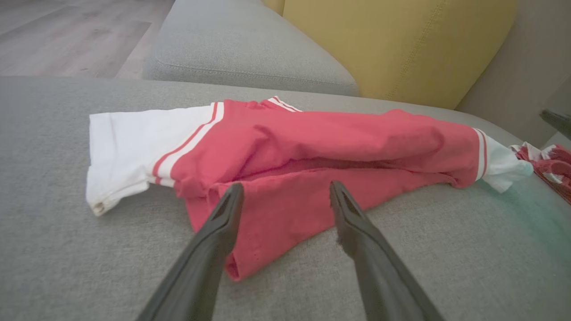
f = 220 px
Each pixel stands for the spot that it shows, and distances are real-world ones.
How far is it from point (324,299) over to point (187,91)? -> 11.4 inches
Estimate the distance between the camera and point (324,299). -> 5.2 inches
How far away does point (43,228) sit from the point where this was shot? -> 4.9 inches
